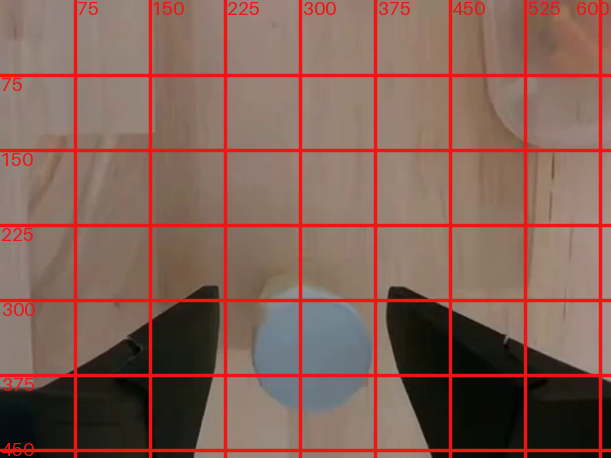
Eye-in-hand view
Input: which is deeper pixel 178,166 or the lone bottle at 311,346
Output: Pixel 178,166 is deeper.
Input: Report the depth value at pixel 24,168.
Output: The depth is 139 mm.
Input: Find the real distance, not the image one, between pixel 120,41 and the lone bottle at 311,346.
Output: They're about 129 mm apart.
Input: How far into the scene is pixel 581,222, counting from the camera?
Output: 171 mm or so.
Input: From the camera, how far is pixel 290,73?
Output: 154 mm from the camera.
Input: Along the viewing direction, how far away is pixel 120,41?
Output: It's about 145 mm away.
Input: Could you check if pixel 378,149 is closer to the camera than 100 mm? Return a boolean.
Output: false
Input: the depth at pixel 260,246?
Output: 152 mm from the camera.
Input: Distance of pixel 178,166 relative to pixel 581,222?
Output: I get 157 mm.
